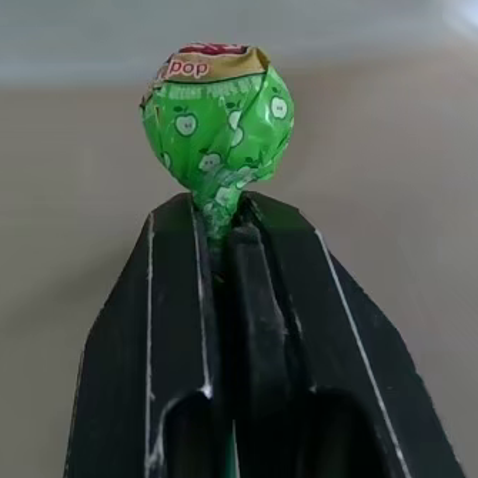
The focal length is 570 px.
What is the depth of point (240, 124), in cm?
8.5
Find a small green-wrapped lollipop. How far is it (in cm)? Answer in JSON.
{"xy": [219, 134], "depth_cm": 8.5}
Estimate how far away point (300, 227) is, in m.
0.08
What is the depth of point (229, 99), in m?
0.09
